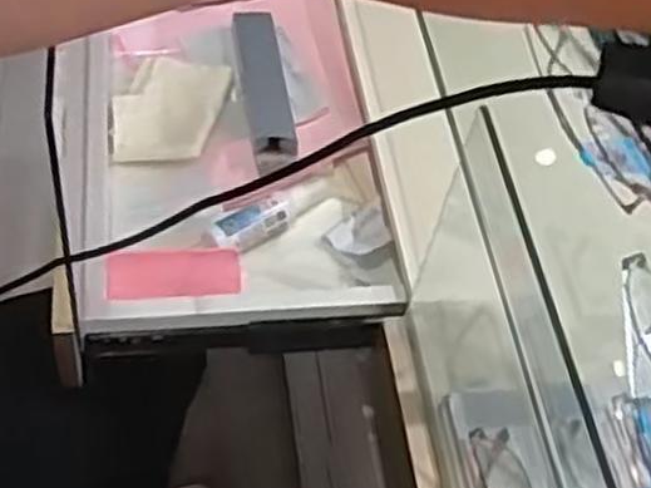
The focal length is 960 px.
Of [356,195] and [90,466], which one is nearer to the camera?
[90,466]

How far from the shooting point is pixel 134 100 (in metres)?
0.849

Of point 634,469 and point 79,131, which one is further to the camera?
point 79,131

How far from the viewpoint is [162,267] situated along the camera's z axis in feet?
2.348

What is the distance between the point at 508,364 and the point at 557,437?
58mm

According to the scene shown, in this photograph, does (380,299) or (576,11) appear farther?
(380,299)

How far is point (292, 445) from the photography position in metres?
1.245

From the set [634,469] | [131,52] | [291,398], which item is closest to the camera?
[634,469]

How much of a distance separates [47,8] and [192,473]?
1.049 meters

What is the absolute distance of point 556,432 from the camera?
0.627 m

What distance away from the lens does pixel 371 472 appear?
120.5cm

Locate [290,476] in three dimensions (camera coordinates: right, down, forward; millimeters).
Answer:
(-46, 299, 1241)

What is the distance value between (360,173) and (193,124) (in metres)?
0.154

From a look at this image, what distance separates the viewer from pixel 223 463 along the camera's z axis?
1252mm

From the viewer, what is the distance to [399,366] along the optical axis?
65.5 centimetres

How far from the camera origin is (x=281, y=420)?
4.106ft

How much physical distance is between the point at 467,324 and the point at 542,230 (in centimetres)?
11.4

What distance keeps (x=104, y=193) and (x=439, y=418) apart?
13.96 inches

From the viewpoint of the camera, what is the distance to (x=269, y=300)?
70.2 centimetres

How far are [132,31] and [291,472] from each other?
0.623 metres

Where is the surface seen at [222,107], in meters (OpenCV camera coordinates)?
(-0.091, -0.121, 0.837)

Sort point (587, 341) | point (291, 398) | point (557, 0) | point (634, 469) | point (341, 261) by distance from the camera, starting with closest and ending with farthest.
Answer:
point (557, 0), point (634, 469), point (587, 341), point (341, 261), point (291, 398)

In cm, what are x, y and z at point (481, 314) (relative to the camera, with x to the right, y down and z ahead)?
(11.1, 5.0, 69.1)
